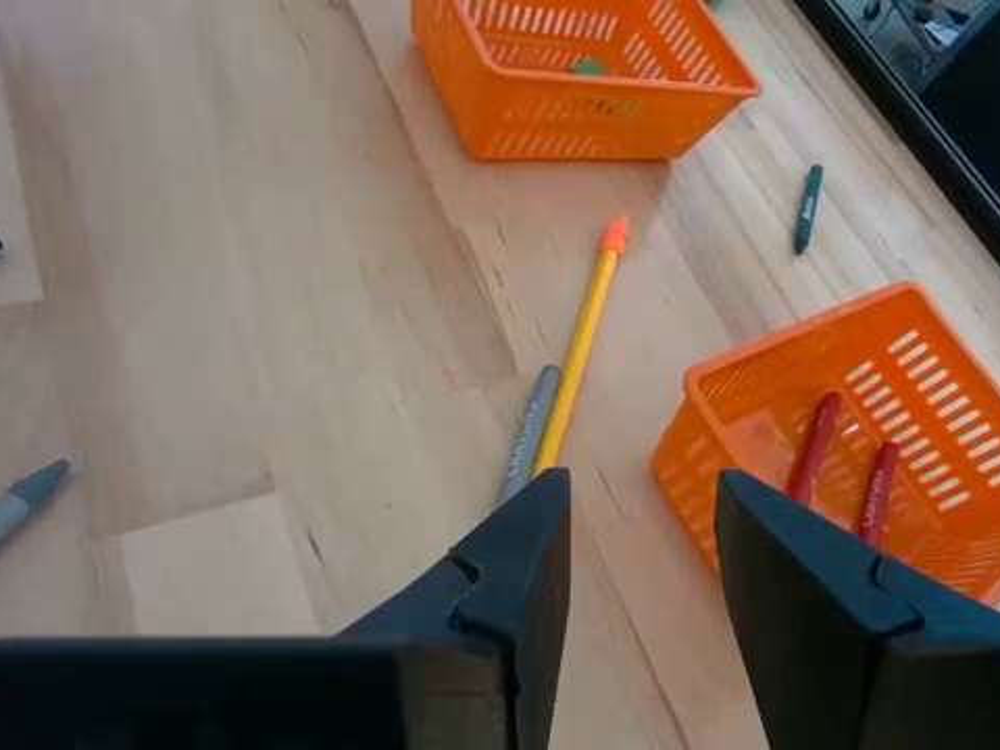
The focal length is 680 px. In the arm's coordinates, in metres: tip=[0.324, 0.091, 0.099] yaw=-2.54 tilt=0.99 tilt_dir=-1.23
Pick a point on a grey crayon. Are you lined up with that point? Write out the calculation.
Grey crayon: at (30, 496)
Where the gripper would land if it went straight down: (478, 645)
Error right in the picture ≈ -0.121 m
Error up in the picture ≈ 0.025 m
Picture right, in the arm's axes = (cos(yaw), sin(yaw)) = (cos(-2.54), sin(-2.54)) = (-0.824, -0.566)
Picture up, in the arm's axes = (-sin(yaw), cos(yaw)) = (0.566, -0.824)
Move = error right · picture right + error up · picture up = -0.121 · (-0.824, -0.566) + 0.025 · (0.566, -0.824) = (0.114, 0.048) m
New position = tip + move = (0.324, 0.091) + (0.114, 0.048) = (0.438, 0.139) m
Length of the move = √(0.114² + 0.048²) = 0.124 m
Lined up (within 0.02 m)? 0.124 ≥ 0.02, so no
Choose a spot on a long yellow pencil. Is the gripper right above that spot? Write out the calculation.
Long yellow pencil: at (617, 236)
Where the gripper would land if it went straight down: (478, 645)
Error right in the picture ≈ 0.046 m
Error up in the picture ≈ 0.180 m
Picture right, in the arm's axes = (cos(yaw), sin(yaw)) = (cos(-2.54), sin(-2.54)) = (-0.824, -0.566)
Picture up, in the arm's axes = (-sin(yaw), cos(yaw)) = (0.566, -0.824)
Move = error right · picture right + error up · picture up = 0.046 · (-0.824, -0.566) + 0.180 · (0.566, -0.824) = (0.064, -0.174) m
New position = tip + move = (0.324, 0.091) + (0.064, -0.174) = (0.388, -0.083) m
Length of the move = √(0.064² + (-0.174)²) = 0.185 m
Lined up (within 0.02 m)? 0.185 ≥ 0.02, so no
